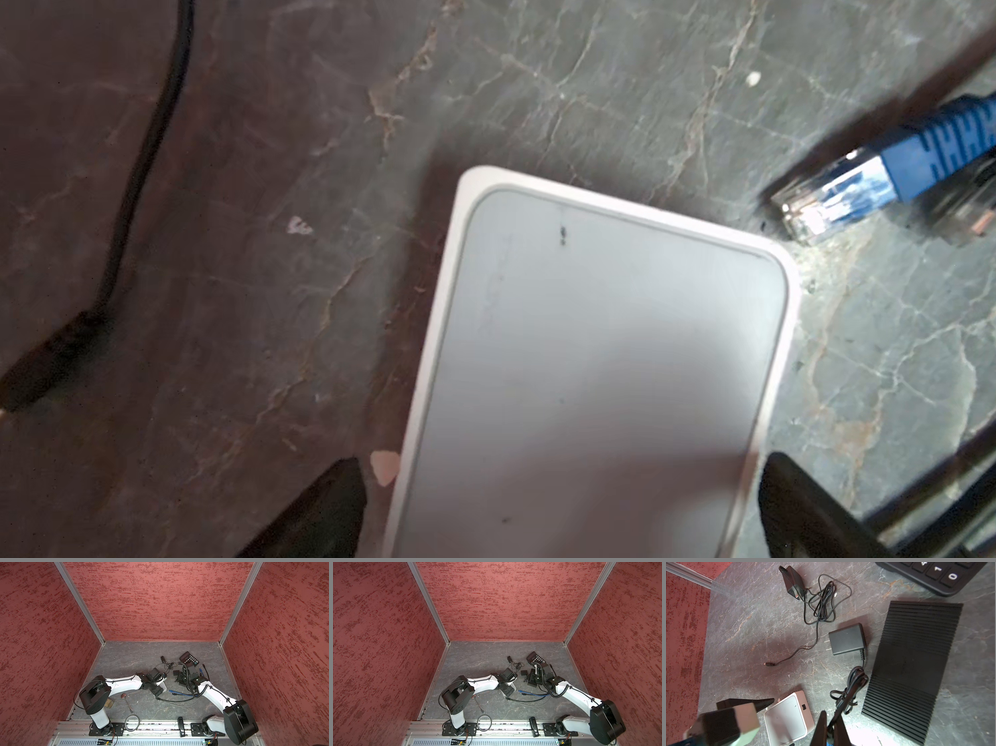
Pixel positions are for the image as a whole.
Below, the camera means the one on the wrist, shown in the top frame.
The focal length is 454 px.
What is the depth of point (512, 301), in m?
0.089
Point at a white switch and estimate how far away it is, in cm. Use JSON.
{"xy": [604, 381], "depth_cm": 9.0}
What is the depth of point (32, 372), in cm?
10.5
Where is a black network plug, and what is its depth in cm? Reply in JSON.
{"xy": [966, 223], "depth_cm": 9.7}
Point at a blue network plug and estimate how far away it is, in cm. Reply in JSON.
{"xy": [834, 194], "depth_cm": 10.0}
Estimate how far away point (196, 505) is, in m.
0.115
